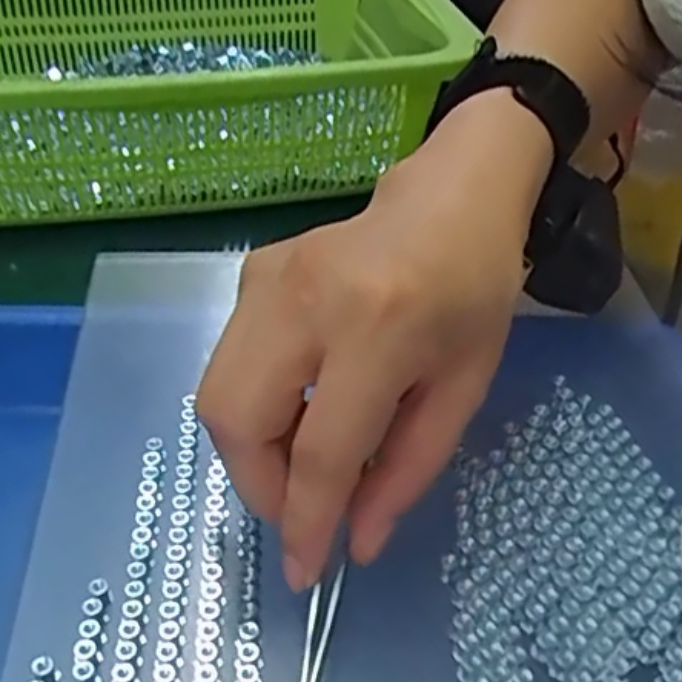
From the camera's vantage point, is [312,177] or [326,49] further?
[326,49]

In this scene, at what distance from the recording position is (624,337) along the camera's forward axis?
1.171ft

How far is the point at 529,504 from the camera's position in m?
0.269

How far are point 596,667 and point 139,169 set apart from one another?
1.148ft

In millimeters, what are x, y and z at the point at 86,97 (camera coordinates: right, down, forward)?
(-122, -116, 423)

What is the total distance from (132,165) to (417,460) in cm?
29.3

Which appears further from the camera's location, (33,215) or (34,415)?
(33,215)

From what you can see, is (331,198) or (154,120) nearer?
(154,120)

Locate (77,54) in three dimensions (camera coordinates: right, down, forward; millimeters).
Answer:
(-188, -203, 631)

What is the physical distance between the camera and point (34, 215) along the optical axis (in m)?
0.473

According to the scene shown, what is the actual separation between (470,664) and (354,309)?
98 mm

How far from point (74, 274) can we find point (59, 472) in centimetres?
25.0

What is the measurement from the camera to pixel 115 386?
0.314 m

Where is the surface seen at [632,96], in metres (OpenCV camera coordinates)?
(0.123, -0.104, 0.382)

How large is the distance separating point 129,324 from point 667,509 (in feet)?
0.672

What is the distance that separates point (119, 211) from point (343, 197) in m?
0.128

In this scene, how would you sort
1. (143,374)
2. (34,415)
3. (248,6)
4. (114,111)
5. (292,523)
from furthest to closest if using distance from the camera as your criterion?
(248,6)
(114,111)
(34,415)
(143,374)
(292,523)

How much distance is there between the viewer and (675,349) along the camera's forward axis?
0.353m

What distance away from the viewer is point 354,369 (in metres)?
0.220

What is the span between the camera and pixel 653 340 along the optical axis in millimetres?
355

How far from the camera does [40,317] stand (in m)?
0.347

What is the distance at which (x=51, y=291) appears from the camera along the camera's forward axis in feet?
1.682

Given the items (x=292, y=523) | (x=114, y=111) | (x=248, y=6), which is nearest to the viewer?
(x=292, y=523)
